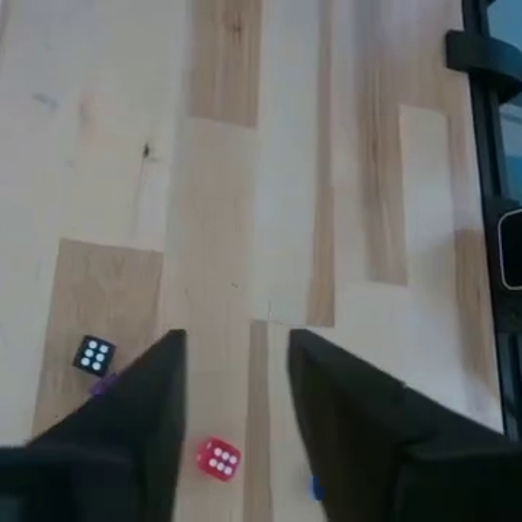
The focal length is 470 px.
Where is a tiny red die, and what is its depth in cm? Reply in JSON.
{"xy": [218, 457], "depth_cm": 19.5}
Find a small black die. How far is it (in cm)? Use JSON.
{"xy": [96, 350], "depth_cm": 18.6}
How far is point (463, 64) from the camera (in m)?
0.288
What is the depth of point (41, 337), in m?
0.194
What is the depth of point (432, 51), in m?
0.291
